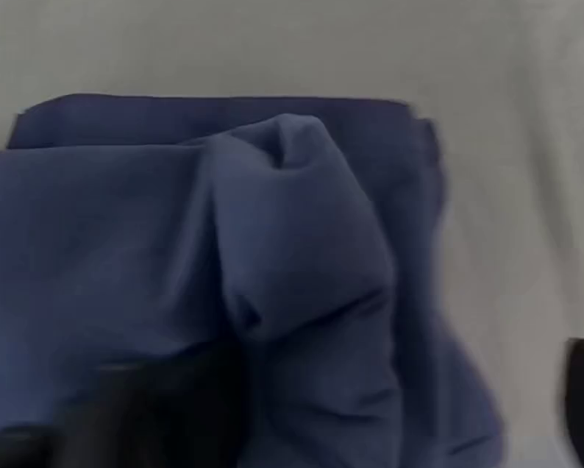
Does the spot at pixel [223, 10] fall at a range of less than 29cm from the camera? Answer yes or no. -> Yes.
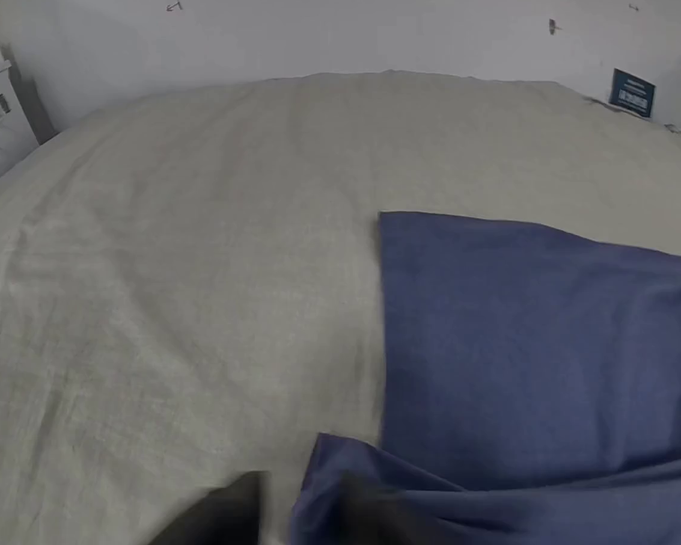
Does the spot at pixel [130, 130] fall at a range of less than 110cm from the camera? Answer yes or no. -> Yes.
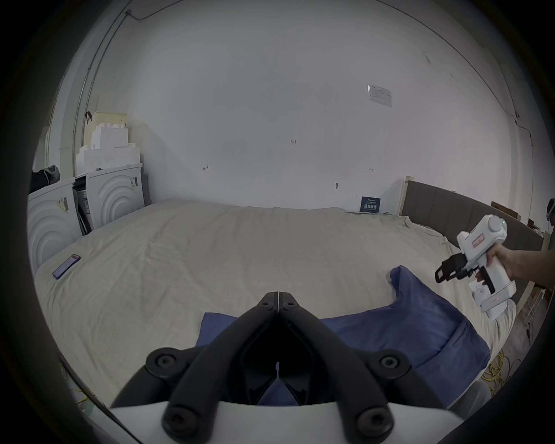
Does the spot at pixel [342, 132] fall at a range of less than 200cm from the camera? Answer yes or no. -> Yes.
